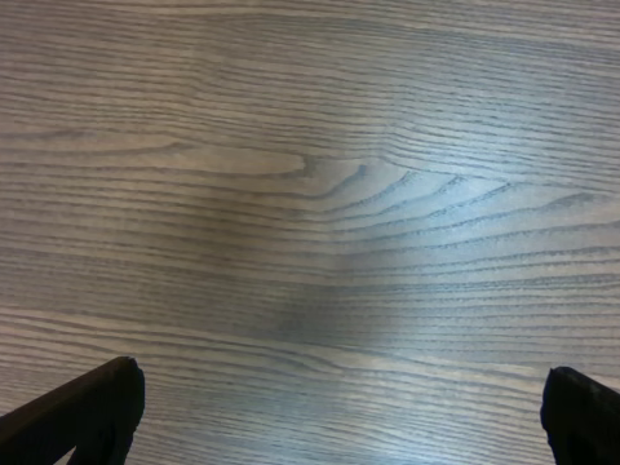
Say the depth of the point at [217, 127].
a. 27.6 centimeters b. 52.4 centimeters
a. 27.6 centimeters
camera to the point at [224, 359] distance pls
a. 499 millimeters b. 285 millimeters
b. 285 millimeters
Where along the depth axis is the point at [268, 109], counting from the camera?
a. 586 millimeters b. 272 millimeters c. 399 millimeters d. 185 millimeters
b. 272 millimeters
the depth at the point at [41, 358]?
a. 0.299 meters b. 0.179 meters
a. 0.299 meters
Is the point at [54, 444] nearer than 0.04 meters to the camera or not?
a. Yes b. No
b. No
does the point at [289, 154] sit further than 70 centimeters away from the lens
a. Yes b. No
b. No
